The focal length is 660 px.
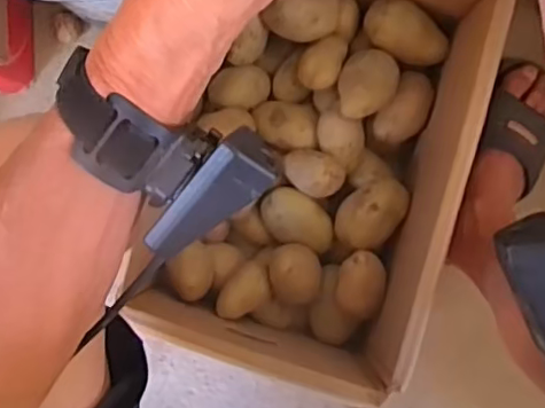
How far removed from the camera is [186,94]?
283 mm

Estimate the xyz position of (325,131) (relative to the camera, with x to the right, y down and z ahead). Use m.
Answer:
(0.053, -0.081, 0.755)

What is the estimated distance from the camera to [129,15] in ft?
0.841

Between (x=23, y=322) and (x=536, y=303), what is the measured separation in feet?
0.776

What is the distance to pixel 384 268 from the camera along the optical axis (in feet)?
2.453

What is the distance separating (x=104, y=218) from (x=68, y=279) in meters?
0.036

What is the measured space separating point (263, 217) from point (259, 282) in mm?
75

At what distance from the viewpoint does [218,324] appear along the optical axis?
709mm

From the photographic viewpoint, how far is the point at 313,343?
2.499ft

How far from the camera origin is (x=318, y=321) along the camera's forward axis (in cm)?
77.8

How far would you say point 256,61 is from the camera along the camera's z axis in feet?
2.581

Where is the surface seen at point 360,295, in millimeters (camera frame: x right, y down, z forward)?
(86, 95, 727)

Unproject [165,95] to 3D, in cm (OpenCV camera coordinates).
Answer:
(-4.6, -4.6, 27.5)

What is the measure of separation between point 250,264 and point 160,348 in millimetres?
204

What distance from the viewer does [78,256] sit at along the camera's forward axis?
299 millimetres

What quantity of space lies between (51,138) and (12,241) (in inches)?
2.00

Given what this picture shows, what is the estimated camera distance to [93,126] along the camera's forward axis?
26.9 cm
